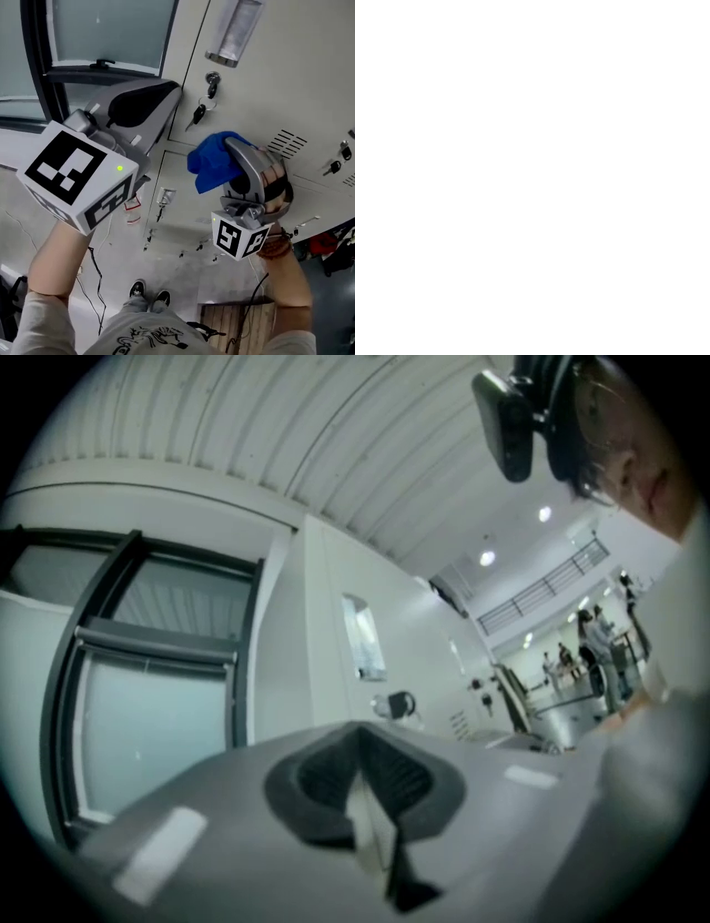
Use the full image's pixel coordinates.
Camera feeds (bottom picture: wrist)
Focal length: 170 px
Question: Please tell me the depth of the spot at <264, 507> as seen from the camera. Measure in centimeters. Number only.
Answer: 80.4

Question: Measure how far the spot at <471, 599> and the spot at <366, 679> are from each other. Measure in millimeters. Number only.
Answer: 7402

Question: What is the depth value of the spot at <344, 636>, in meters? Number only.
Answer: 0.162

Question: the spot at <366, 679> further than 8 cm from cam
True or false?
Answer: true

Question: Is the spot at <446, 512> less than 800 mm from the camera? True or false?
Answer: false

